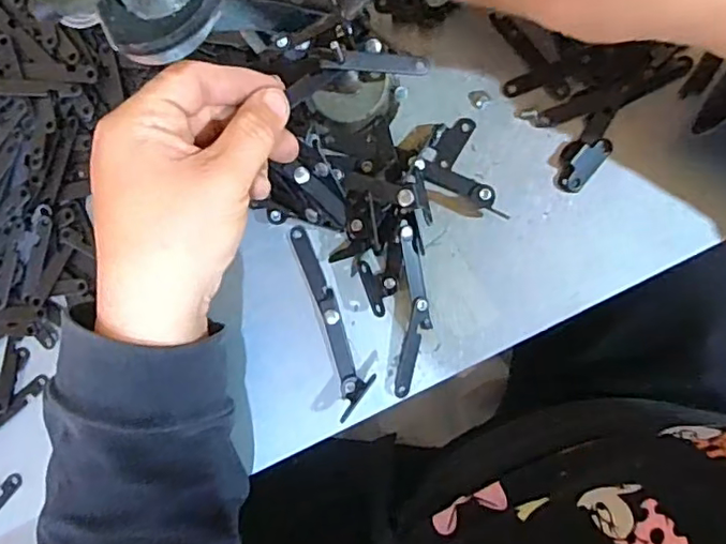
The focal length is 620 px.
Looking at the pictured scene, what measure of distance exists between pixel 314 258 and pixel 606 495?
7.18 inches

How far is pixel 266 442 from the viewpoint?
329mm

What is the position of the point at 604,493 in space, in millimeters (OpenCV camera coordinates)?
(116, 106, 306)

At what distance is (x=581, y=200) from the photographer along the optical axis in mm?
310

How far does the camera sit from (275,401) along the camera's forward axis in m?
0.329

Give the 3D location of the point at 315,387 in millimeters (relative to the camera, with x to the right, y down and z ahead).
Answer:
(-25, 61, 326)

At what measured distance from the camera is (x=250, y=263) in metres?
0.328

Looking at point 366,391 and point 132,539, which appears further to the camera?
point 366,391

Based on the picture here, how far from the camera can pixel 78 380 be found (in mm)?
250

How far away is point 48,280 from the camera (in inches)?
13.14

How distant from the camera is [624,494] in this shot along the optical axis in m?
0.298

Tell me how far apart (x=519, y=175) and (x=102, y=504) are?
24.3cm

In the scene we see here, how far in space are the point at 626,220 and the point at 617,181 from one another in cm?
1.9

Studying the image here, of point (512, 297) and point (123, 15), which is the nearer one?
point (123, 15)

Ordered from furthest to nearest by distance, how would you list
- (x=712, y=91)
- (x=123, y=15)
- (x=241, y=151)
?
(x=712, y=91), (x=241, y=151), (x=123, y=15)

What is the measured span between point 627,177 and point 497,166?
0.203 feet

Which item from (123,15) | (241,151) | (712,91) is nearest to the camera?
(123,15)

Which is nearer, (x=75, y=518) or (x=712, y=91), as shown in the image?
(x=75, y=518)

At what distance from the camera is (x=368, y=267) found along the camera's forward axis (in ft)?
1.027

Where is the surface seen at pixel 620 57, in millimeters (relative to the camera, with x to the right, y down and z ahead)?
(123, -103, 304)

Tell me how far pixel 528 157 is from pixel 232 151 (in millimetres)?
149

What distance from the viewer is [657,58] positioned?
0.983 ft

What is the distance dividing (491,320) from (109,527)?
0.199 metres
